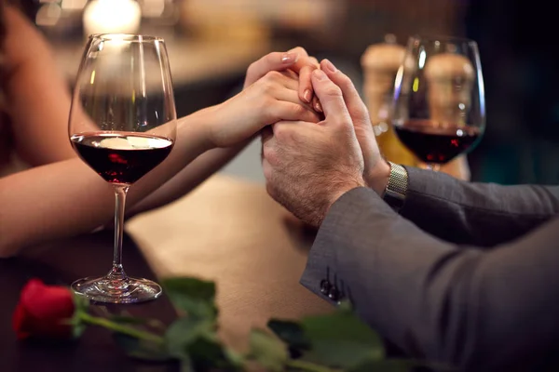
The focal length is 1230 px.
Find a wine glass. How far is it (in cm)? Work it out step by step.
Pixel: (122, 136)
Endpoints: (116, 301), (126, 35)
Size in pixels = √((126 − 116)² + (301 − 35)²) = 266 px
Real size ≈ 22.1 cm
Distance from the camera = focal length × real size ÷ size in pixels = 1230 × 22.1 ÷ 266 = 102.2 cm
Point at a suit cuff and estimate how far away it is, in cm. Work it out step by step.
Pixel: (336, 243)
Endpoints: (315, 293), (363, 187)
Size in pixels = √((363 − 315)² + (293 − 187)²) = 116 px
Real size ≈ 9.2 cm
Distance from the camera = focal length × real size ÷ size in pixels = 1230 × 9.2 ÷ 116 = 97.6 cm
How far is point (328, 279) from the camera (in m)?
0.97
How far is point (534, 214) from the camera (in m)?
1.15
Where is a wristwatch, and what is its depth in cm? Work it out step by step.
Pixel: (396, 187)
Endpoints: (394, 209), (398, 165)
Size in pixels = √((398 − 394)² + (209 − 165)²) = 44 px
Real size ≈ 4.4 cm
Distance from the camera = focal length × real size ÷ size in pixels = 1230 × 4.4 ÷ 44 = 123.0 cm
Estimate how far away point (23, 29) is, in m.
1.56
